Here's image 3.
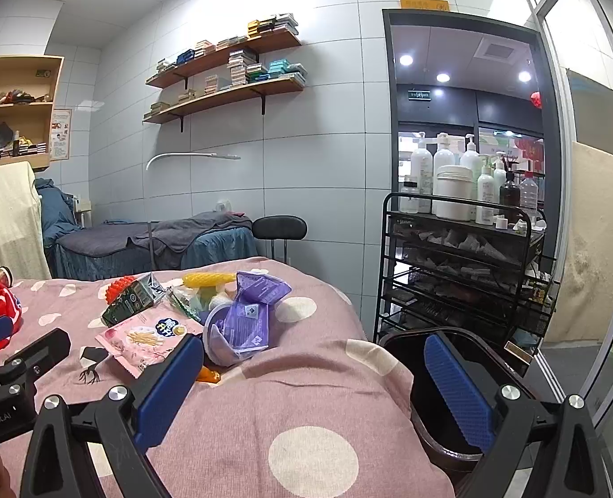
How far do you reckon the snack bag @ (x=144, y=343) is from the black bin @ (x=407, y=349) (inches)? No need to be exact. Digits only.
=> 17
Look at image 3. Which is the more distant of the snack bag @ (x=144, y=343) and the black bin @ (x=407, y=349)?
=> black bin
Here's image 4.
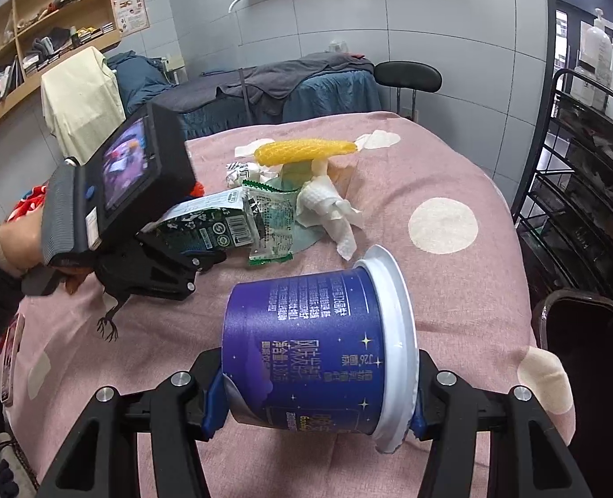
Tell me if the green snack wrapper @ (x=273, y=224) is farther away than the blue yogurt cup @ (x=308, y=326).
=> Yes.
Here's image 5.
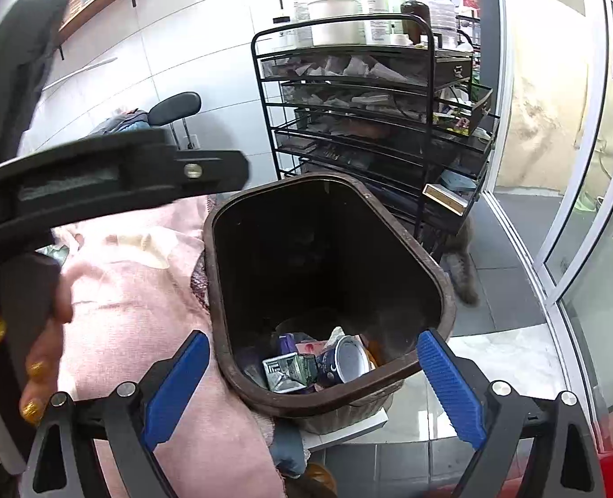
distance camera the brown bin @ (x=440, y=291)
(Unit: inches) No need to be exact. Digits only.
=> 9
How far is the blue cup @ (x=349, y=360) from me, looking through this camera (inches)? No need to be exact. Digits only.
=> 16
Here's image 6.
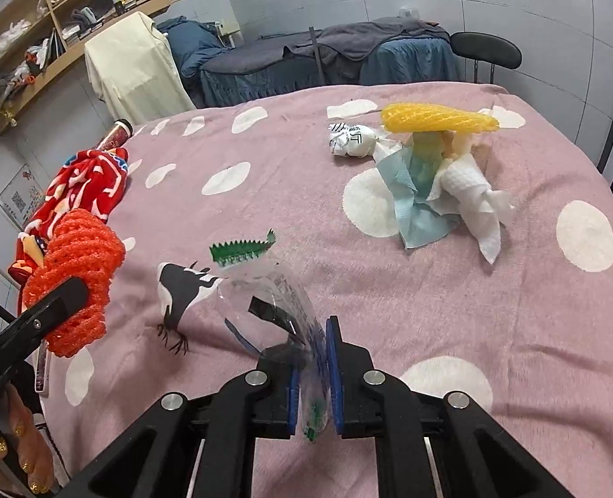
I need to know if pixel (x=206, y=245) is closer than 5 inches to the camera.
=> No.
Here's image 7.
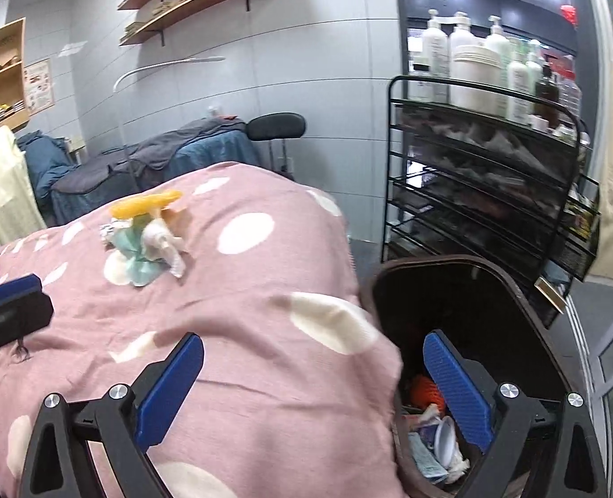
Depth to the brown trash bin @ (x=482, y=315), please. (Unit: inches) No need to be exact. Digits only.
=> 13
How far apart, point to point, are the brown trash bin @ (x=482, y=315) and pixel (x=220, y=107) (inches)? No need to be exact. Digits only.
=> 62
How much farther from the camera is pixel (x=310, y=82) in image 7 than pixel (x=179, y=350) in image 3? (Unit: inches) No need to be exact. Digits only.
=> 41
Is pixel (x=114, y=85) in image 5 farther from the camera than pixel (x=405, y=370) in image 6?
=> Yes.
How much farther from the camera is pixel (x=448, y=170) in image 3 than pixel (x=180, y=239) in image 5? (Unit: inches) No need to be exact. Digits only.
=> 17
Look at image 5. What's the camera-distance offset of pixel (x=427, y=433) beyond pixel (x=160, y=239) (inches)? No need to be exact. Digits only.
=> 15
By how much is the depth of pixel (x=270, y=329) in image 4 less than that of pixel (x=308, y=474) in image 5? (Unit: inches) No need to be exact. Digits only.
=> 18
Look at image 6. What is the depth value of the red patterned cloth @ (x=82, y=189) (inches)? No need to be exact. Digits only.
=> 16
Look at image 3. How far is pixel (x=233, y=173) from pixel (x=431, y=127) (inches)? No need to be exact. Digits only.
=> 139
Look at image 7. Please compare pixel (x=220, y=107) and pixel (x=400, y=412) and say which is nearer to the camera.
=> pixel (x=400, y=412)
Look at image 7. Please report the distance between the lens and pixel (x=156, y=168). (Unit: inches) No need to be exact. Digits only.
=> 35
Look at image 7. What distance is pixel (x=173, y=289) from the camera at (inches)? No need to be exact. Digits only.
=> 12
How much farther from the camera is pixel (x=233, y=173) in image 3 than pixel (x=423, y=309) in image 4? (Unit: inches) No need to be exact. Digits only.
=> 57
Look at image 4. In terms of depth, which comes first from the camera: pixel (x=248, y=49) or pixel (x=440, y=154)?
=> pixel (x=440, y=154)
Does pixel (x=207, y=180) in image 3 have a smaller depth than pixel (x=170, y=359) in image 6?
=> No.
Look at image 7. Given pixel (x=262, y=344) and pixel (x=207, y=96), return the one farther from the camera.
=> pixel (x=207, y=96)
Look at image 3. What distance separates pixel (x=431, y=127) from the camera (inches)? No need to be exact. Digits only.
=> 146
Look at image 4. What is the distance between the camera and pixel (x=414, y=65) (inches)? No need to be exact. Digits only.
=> 36
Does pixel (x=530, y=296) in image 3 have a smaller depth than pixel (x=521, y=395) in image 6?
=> No.
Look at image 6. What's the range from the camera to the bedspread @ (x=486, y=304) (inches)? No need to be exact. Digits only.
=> 7
